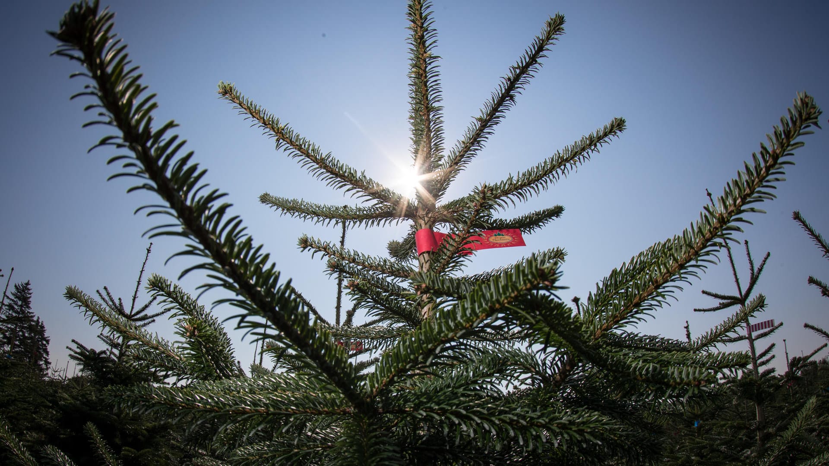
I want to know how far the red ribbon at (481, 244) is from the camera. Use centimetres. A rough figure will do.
55cm
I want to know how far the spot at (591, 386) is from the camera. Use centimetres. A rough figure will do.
37cm
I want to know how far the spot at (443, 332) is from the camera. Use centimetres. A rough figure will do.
27cm
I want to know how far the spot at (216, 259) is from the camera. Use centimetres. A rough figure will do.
22cm
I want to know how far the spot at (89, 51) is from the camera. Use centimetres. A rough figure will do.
20cm
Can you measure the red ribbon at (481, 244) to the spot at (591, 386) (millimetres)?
222mm
